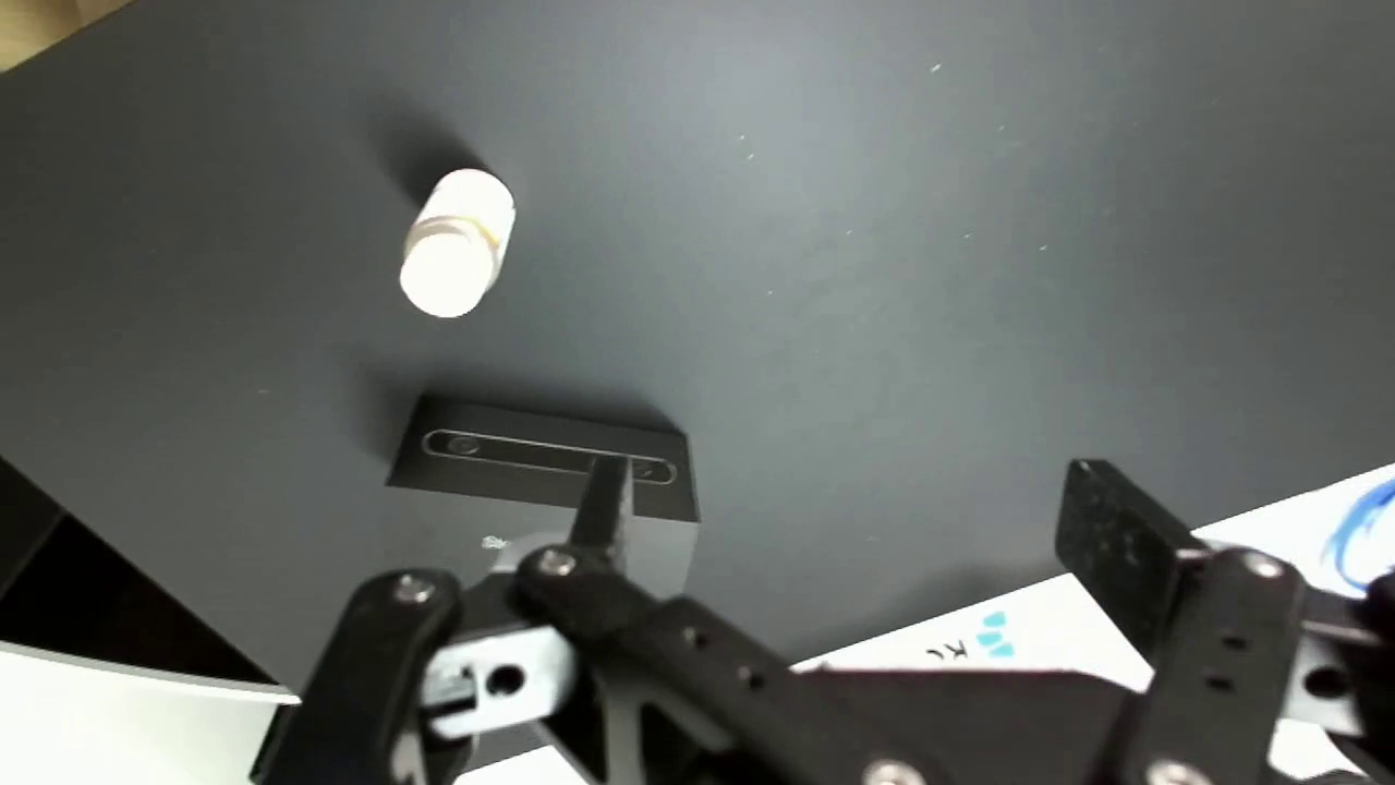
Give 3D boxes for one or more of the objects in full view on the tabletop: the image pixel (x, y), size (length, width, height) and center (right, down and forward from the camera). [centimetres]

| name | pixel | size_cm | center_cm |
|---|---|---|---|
| white bottle | [456, 248] | [4.8, 4.6, 10.7] | [-13.4, -9.2, 46.3] |

